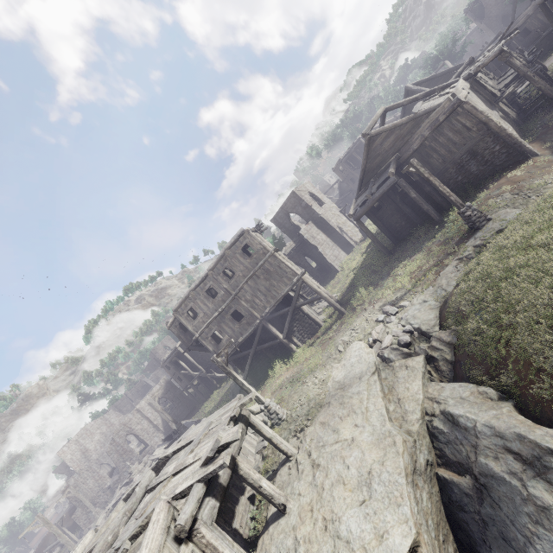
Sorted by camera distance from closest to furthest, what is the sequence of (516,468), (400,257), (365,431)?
(516,468), (365,431), (400,257)

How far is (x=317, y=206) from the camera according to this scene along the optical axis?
3819 cm

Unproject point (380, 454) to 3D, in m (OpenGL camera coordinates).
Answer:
(2.88, -4.91, -7.64)

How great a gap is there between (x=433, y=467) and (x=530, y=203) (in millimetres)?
13191

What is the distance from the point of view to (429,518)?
261 inches

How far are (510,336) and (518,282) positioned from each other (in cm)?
167

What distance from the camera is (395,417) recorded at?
9.38 m

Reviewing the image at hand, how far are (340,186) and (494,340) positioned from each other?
164 ft

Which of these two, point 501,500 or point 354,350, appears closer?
point 501,500

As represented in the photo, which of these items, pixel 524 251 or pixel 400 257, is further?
pixel 400 257

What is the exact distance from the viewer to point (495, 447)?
21.0 ft

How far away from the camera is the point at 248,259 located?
21562mm

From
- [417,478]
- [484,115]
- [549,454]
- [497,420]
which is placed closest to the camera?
[549,454]

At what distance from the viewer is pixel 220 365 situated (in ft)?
46.4

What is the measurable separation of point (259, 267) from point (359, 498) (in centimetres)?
1624

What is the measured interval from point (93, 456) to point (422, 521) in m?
71.8

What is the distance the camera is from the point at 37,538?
77.8m

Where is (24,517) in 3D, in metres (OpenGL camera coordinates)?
(-69.57, -66.47, -76.38)

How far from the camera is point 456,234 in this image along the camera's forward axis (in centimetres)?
1517

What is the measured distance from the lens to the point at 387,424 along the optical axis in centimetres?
846

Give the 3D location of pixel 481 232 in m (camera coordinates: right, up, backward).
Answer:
(10.05, 2.14, -13.54)

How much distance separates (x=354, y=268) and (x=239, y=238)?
14.4 meters

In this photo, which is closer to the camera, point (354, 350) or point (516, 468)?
point (516, 468)
